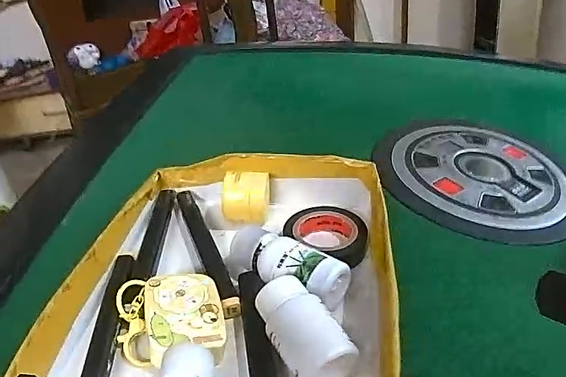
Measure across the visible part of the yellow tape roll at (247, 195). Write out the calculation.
Physical size ≈ 3.8 cm
Edges: (220, 198), (270, 198)
Size in pixels = 270 - 220 = 50 px
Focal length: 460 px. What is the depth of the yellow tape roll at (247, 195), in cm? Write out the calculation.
Distance from the camera = focal length × physical size / size in pixels = 460 × 3.8 / 50 = 35.0 cm
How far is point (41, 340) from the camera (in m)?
0.25
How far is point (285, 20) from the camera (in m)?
1.92
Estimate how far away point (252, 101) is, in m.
0.58
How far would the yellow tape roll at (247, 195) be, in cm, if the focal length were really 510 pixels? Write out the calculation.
Distance from the camera = focal length × physical size / size in pixels = 510 × 3.8 / 50 = 38.8 cm
